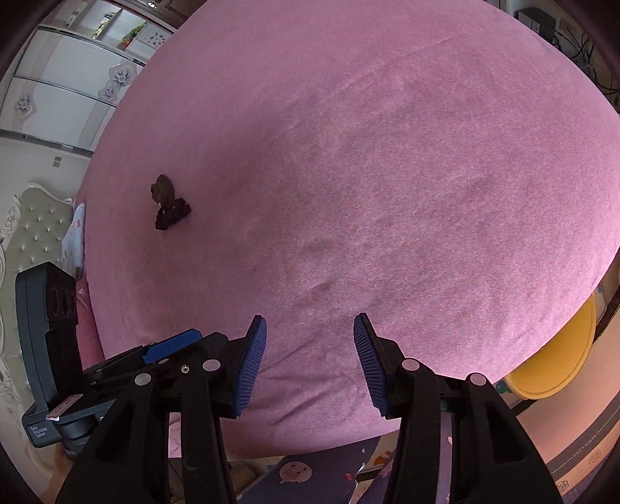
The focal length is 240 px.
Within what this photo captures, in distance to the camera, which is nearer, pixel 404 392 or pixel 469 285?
pixel 404 392

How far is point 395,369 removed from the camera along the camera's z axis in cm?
7.9

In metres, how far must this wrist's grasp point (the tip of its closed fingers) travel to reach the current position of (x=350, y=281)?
0.103

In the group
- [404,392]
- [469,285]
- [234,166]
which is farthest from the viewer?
[234,166]

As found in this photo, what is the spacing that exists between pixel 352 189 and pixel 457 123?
13.2 centimetres

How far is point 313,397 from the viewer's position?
22.9 centimetres

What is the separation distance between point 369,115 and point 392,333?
0.225m

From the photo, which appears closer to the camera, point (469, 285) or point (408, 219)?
point (469, 285)

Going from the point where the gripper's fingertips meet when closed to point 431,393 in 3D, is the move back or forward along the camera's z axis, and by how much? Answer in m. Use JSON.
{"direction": "back", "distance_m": 0.067}

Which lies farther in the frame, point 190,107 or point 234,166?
point 190,107

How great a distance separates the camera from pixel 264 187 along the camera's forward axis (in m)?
0.280

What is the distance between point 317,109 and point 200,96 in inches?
12.66

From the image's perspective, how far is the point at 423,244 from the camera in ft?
0.628

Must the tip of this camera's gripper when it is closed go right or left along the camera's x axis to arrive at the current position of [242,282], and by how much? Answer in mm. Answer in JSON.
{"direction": "left", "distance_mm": 83}

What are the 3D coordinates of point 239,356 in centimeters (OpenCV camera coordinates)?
(-2.7, 3.8, 8.7)

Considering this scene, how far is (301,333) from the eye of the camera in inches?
9.66

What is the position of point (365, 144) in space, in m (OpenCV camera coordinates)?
(0.058, -0.119, 0.222)

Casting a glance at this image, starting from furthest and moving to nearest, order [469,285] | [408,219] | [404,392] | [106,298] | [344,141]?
[106,298], [344,141], [408,219], [469,285], [404,392]

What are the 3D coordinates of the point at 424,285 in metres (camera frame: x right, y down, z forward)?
(0.100, 0.021, 0.188)

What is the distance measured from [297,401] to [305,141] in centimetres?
29.9

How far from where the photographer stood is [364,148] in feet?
0.727

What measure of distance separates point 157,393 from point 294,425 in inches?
9.25

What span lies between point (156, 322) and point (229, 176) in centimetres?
32.7

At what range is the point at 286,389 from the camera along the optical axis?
0.810ft

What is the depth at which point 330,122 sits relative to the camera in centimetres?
24.2

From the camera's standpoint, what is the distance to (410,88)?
19.6 cm

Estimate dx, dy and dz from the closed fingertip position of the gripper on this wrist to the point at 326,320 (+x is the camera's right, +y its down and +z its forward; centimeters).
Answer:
(1.7, 2.3, 10.3)
